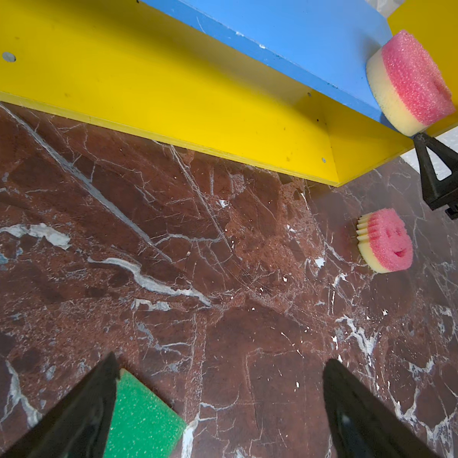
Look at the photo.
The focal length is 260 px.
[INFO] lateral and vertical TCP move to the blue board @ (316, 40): Right: 9.9 centimetres, up: 12.9 centimetres
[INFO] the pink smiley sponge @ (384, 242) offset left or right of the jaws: Right: 27.4 centimetres
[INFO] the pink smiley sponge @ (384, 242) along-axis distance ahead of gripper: 29.8 centimetres
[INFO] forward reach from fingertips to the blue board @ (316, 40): 23.8 centimetres
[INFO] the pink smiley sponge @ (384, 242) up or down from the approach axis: Down
